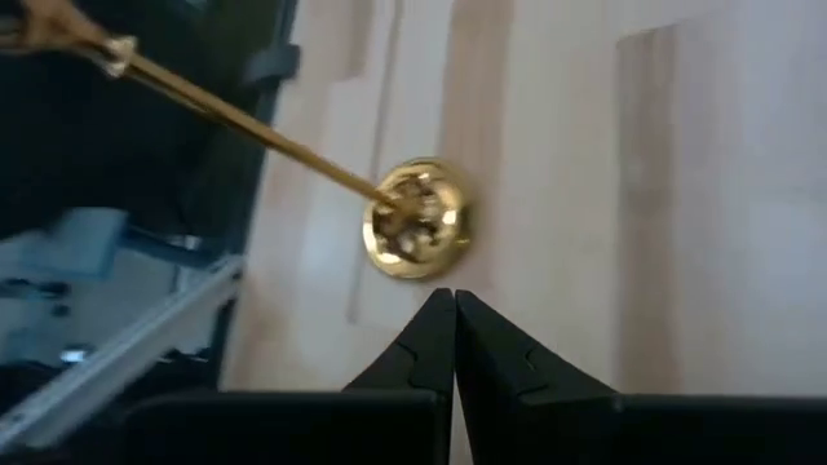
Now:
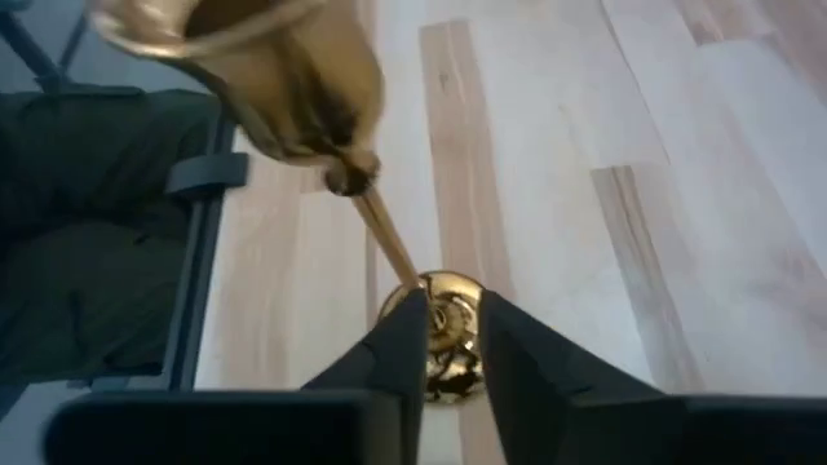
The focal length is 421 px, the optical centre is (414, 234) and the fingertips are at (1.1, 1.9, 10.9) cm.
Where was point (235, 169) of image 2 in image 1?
[289, 63]
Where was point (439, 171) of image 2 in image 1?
[453, 50]
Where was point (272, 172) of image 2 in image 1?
[315, 63]
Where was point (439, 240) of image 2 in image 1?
[437, 126]
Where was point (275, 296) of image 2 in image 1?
[305, 176]
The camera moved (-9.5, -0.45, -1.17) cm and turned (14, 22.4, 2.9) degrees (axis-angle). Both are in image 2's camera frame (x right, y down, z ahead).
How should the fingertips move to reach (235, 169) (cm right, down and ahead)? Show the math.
Same point in image 1: (289, 63)
Lens distortion: small
With the camera's turn undone = (289, 63) rotated by (-14, -22.4, -2.9) degrees = (84, 163)
Parallax in x = 84 − 235 = -151 px
Pixels from centre = 84 − 414 = -330 px
Depth = (focal length × move right − pixels from centre × move ahead) / parallax = (421 × (-9.5) − (-330) × (-1.17)) / (-151) = (-3999.5 − 386.1) / (-151) = -4385.6 / (-151) = 29.0 cm
Right of the camera = (x − centre x) × depth / focal length = (235 − 414) × 29.0 / 421 = -12.3 cm
Down from the camera = (y − centre y) × depth / focal length = (169 − 234) × 29.0 / 421 = -4.5 cm
Offset = (right, down, depth) − fingertips = (-12.3, -4.5, 29.0) − (1.1, 1.9, 10.9) = (-13.4, -6.4, 18.1) cm
Between the fingers? no
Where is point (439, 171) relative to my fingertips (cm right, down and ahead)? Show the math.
Same point in image 1: (453, 50)
Lens distortion: small
With the camera's turn undone = (453, 50) rotated by (-14, -22.4, -2.9) degrees = (280, 161)
Parallax in x = 280 − 439 = -159 px
Pixels from centre = 280 − 414 = -134 px
Depth = (focal length × move right − pixels from centre × move ahead) / parallax = (421 × (-9.5) − (-134) × (-1.17)) / (-159) = (-3999.5 − 156.78) / (-159) = -4156.28 / (-159) = 26.1 cm
Right of the camera = (x − centre x) × depth / focal length = (439 − 414) × 26.1 / 421 = 1.5 cm
Down from the camera = (y − centre y) × depth / focal length = (171 − 234) × 26.1 / 421 = -3.9 cm
Offset = (right, down, depth) − fingertips = (1.5, -3.9, 26.1) − (1.1, 1.9, 10.9) = (0.4, -5.8, 15.2) cm
Between the fingers? no
